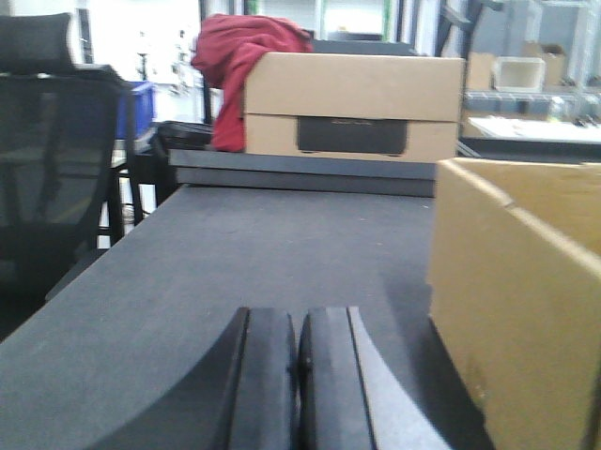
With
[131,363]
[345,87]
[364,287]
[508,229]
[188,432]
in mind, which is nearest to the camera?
[188,432]

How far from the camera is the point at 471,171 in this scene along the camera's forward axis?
1.637 feet

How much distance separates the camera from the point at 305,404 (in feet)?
0.255

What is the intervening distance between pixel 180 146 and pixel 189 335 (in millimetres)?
874

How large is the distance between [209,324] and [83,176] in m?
0.680

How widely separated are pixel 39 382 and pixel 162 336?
11.9 centimetres

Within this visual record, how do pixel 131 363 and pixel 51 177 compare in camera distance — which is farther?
pixel 51 177

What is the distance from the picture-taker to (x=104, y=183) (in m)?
1.061

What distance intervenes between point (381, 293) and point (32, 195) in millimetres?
835

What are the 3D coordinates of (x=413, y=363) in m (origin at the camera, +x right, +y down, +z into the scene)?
(0.123, 0.158, 0.462)

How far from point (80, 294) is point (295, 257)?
29.5 cm

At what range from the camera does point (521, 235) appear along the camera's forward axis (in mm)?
309

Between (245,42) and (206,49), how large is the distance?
88 mm

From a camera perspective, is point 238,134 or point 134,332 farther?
point 238,134

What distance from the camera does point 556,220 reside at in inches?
19.64

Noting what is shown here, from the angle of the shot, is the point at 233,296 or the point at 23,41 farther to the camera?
the point at 23,41

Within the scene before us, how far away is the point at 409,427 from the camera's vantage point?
7.0cm

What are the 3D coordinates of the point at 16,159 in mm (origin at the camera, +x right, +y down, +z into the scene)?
(-606, -98, 1036)

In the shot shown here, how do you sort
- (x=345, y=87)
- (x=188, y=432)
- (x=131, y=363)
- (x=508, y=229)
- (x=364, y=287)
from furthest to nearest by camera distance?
(x=345, y=87)
(x=364, y=287)
(x=131, y=363)
(x=508, y=229)
(x=188, y=432)

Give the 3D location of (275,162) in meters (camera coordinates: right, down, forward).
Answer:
(-0.030, -0.088, 0.980)

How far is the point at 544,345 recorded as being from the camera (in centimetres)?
28.2

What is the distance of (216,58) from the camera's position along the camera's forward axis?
38.77 inches

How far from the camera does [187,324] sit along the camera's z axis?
51.8 cm
